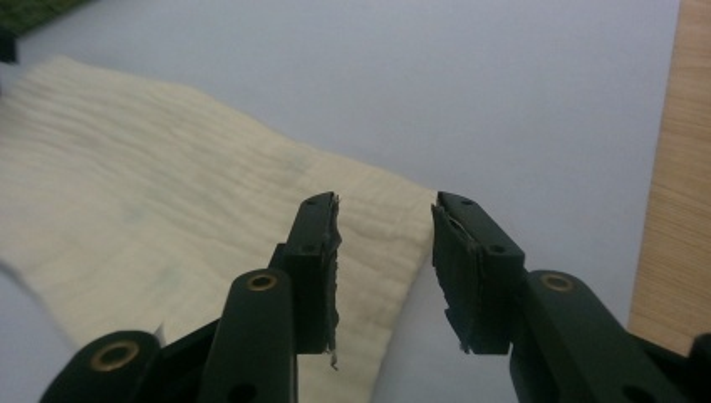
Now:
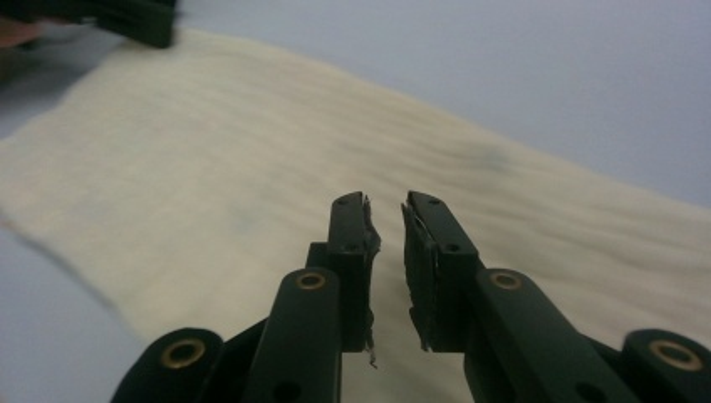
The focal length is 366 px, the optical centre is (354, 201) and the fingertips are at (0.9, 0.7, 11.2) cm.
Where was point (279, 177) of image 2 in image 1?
[158, 180]
